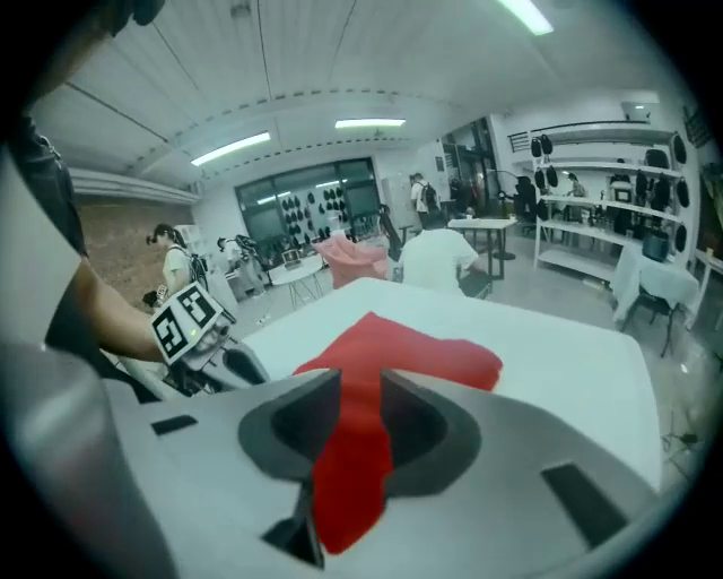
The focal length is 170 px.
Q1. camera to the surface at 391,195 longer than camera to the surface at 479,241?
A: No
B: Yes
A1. B: Yes

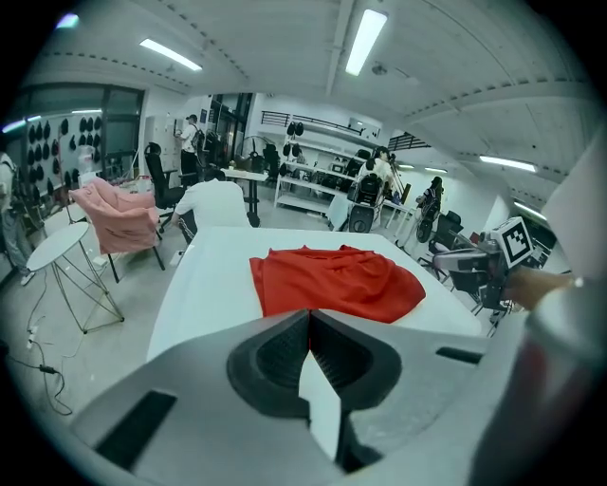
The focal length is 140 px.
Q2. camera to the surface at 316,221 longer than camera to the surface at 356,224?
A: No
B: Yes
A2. B: Yes

